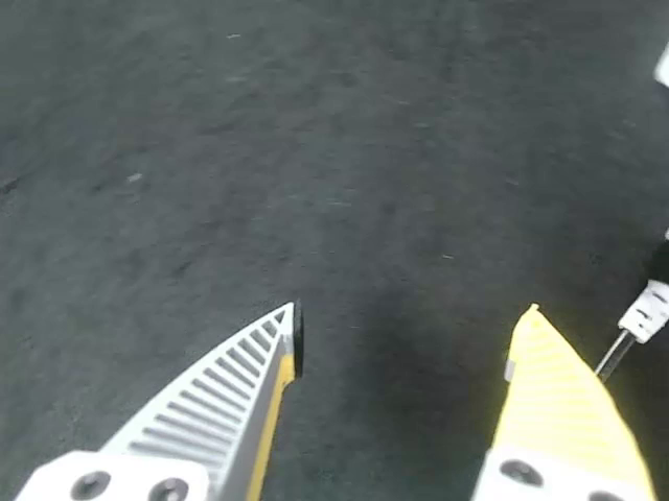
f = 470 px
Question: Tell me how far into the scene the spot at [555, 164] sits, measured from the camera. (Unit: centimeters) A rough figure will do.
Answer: 17 cm

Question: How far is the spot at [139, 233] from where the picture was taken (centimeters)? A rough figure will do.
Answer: 17 cm

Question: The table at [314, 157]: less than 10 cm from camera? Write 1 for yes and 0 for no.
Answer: 0

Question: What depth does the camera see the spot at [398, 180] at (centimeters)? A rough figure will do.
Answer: 17 cm

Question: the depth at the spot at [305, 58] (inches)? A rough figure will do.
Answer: 7 in

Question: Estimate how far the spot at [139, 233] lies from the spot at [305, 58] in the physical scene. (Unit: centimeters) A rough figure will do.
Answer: 9 cm

